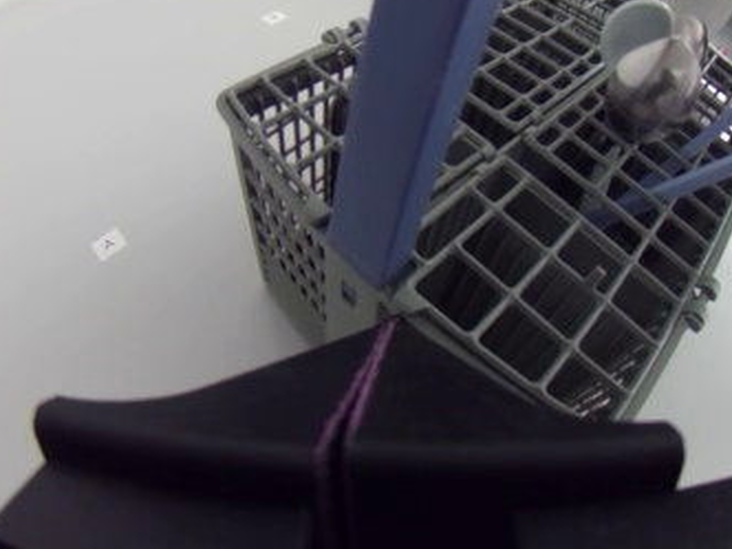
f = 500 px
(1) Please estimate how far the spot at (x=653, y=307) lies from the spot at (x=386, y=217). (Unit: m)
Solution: 0.081 m
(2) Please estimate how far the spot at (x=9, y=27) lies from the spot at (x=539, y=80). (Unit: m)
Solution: 0.489 m
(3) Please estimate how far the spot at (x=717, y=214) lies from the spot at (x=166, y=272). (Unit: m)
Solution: 0.249 m
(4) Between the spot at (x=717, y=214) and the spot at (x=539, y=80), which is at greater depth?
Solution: The spot at (x=539, y=80)
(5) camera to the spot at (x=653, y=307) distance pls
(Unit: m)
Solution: 0.124 m
